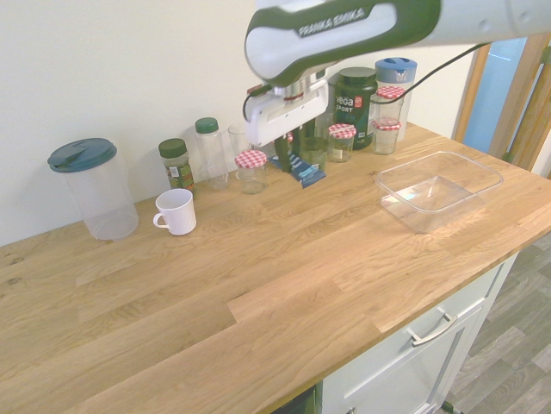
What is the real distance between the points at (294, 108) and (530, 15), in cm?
39.0
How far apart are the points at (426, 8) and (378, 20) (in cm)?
4.5
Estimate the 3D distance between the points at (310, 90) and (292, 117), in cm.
6.0
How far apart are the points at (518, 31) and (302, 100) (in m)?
0.372
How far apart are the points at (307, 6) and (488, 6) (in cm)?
22.4
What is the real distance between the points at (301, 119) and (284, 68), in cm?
23.1
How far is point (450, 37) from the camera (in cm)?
33.7
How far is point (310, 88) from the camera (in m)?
0.628
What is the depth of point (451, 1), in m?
0.311
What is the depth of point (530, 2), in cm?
28.4
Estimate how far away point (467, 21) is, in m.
0.318
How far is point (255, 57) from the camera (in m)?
0.448
